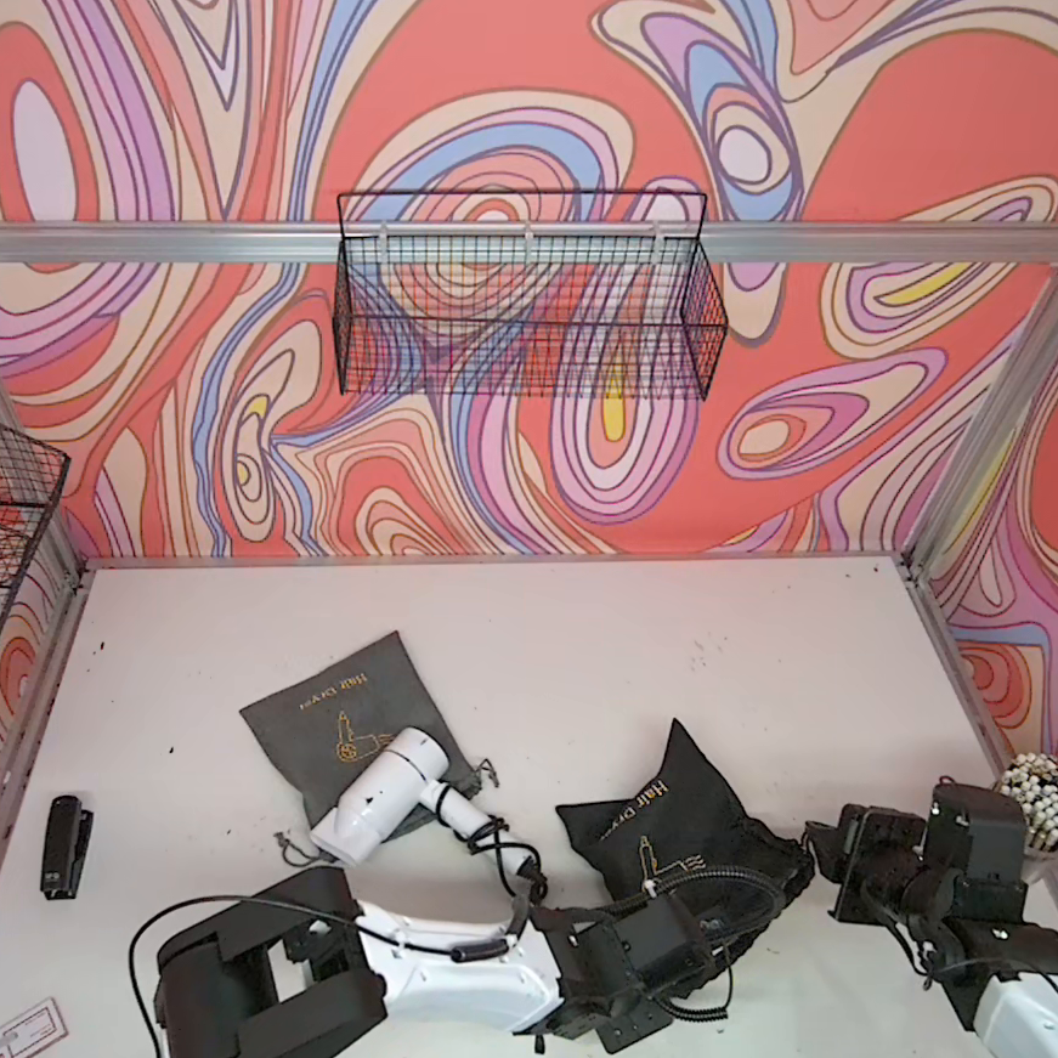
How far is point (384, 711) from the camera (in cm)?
105.4
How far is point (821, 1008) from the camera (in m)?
0.858
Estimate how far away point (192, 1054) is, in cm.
46.9
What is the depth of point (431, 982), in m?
0.515
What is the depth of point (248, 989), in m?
0.487
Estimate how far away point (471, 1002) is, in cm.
55.0
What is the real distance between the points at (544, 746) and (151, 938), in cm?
61.3
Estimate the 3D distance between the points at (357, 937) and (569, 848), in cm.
49.0
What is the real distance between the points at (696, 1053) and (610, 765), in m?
0.310
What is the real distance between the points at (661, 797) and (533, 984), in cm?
37.3
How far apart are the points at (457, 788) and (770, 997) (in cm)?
37.2
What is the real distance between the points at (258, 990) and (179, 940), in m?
0.055
